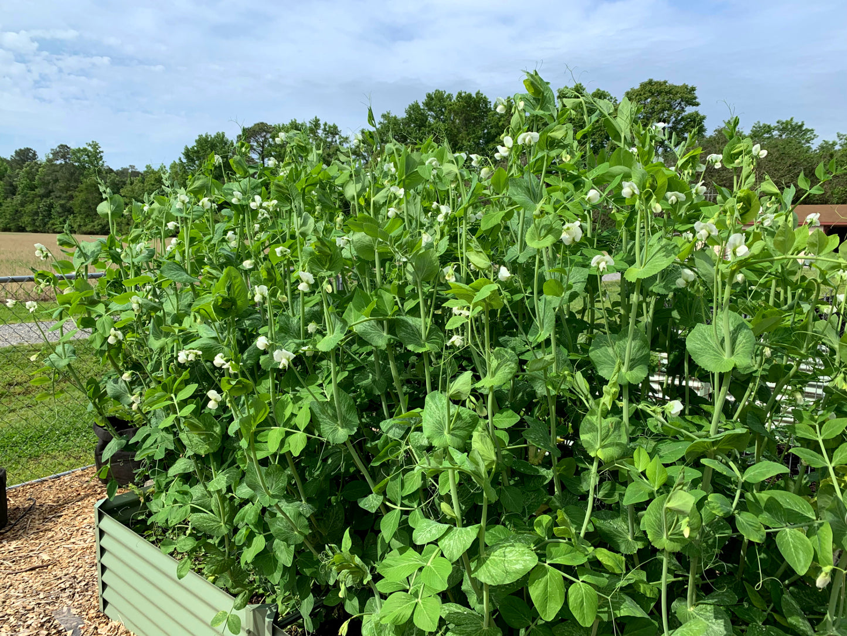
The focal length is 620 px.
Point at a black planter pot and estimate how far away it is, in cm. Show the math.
Position in the image: (120, 458)
Edges: (109, 418), (123, 485)
Apparent span = sqrt((123 - 109)^2 + (485 - 418)^2) = 68 px
Actual span: about 24.9 cm
Depth = focal length * actual span / apparent span = 620 * 24.9 / 68 = 227.0 cm
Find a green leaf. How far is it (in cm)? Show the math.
Position in the image: (717, 348)
Edges: (687, 348), (755, 341)
Apparent span = sqrt((755 - 687)^2 + (348 - 341)^2) = 68 px
Actual span: about 10.3 cm
Depth = focal length * actual span / apparent span = 620 * 10.3 / 68 = 93.9 cm
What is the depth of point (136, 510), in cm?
176.3
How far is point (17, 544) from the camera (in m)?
2.108
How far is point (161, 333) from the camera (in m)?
1.367
